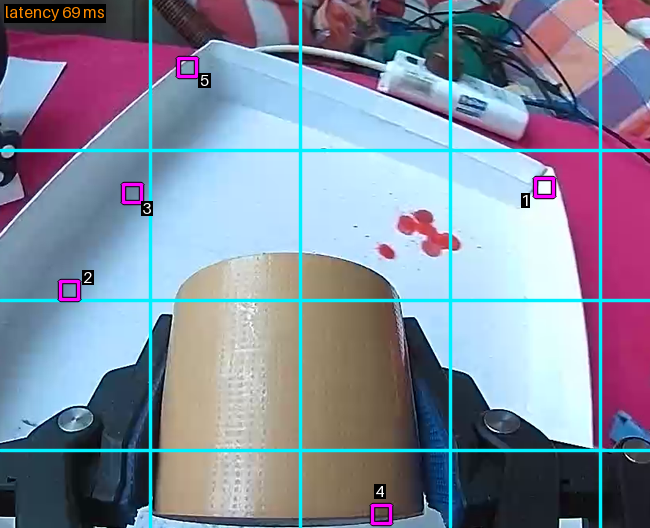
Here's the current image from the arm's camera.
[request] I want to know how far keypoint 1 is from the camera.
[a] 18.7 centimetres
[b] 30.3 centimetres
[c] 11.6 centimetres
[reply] b
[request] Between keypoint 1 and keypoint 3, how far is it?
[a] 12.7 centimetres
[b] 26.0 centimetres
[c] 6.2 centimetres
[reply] b
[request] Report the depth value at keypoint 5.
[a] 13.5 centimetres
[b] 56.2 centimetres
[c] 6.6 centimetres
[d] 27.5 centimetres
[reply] d
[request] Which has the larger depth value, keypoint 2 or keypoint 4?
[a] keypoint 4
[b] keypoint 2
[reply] b
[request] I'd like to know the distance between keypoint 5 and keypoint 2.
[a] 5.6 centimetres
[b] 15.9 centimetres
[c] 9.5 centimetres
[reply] b
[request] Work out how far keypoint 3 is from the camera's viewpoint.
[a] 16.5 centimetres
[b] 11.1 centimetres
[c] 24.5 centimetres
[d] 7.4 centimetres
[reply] c
